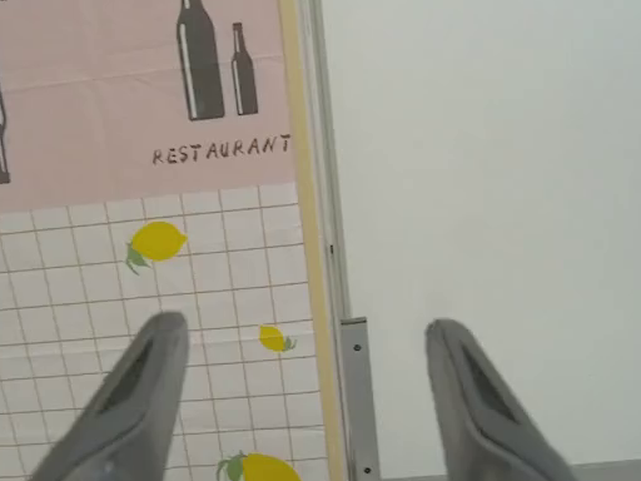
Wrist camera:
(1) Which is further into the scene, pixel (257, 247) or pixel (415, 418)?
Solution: pixel (415, 418)
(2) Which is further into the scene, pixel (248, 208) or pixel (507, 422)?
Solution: pixel (248, 208)
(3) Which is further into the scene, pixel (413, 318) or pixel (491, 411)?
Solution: pixel (413, 318)
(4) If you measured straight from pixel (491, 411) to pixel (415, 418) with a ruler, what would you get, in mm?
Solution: 999 mm
